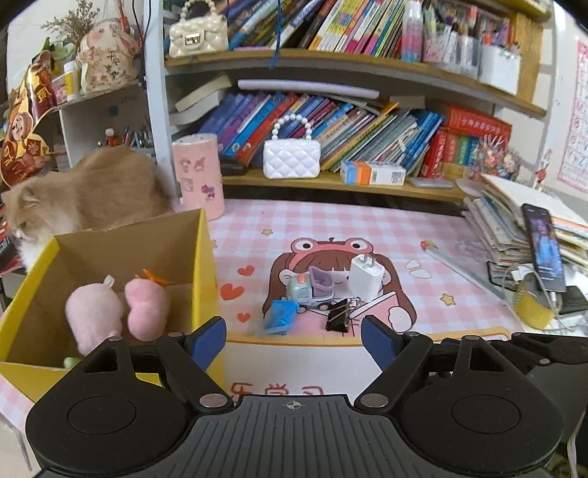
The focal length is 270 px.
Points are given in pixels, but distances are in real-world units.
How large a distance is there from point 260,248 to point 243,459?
1.390 feet

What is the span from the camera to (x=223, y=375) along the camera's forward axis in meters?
0.262

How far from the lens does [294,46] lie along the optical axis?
480 millimetres

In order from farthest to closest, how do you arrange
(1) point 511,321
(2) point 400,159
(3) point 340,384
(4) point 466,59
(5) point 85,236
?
(2) point 400,159
(4) point 466,59
(1) point 511,321
(5) point 85,236
(3) point 340,384

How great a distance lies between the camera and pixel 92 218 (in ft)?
1.391

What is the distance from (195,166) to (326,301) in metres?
0.327

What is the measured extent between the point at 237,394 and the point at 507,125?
85.1cm

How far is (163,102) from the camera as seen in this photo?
48.0cm

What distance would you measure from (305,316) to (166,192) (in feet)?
1.539

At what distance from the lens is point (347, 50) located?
468 millimetres

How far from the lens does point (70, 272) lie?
30.6 centimetres

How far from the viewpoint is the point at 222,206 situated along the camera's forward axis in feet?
1.765

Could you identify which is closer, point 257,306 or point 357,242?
point 257,306

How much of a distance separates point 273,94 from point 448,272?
0.518 m

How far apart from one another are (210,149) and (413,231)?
42.2 centimetres

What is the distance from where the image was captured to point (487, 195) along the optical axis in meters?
0.475

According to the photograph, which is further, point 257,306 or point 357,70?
point 357,70

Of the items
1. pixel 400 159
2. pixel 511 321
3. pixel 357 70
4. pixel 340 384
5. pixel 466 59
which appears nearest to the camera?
pixel 340 384

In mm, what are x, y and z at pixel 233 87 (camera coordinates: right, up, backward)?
(-145, 390, -547)

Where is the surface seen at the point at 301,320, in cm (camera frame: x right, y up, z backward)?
(0.8, -8.4, -33.9)

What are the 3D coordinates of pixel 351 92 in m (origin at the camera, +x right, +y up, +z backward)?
(0.123, 0.353, -0.519)

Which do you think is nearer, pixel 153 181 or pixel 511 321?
pixel 511 321

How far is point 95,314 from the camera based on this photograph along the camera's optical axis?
0.243 meters
